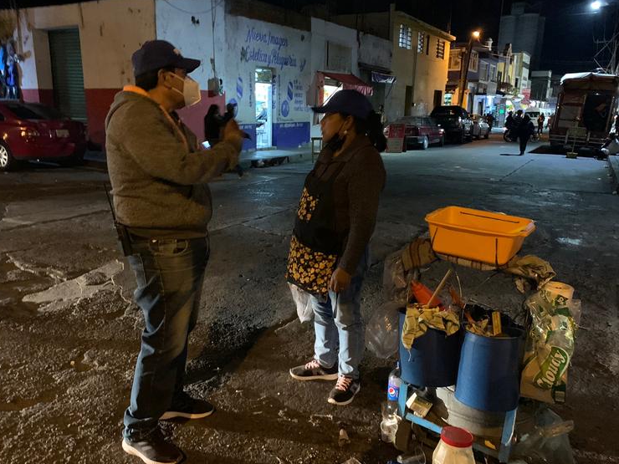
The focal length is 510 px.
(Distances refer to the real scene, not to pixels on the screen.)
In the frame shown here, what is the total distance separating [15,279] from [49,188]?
583 cm

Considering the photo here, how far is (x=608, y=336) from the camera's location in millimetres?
4274

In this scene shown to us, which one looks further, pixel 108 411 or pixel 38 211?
pixel 38 211

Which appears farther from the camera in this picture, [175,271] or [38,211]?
[38,211]

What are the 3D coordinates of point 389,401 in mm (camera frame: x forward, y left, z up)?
(2823, -444, -945)

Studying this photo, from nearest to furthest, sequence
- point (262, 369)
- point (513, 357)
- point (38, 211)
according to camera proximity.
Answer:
1. point (513, 357)
2. point (262, 369)
3. point (38, 211)

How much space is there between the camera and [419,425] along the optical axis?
2666 millimetres

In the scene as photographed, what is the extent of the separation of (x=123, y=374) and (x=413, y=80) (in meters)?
31.1

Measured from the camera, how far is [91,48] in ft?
51.3

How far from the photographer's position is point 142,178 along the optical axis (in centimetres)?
229

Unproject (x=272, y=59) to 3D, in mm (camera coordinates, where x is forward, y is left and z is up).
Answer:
(18551, 1358, 6252)

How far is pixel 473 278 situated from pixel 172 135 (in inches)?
169

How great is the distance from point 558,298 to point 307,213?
138cm

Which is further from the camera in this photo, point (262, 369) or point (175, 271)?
point (262, 369)

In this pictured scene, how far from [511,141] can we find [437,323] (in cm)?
2873

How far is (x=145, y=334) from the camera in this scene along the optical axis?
8.20ft

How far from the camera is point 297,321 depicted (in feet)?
14.4

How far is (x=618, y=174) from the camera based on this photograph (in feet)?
44.5

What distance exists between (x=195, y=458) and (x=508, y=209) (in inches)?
322

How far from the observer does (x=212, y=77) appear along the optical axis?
635 inches

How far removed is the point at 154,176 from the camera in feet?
7.39

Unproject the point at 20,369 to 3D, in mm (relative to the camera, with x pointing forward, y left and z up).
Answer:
(3423, 1986, -942)

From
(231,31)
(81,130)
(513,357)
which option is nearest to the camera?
(513,357)
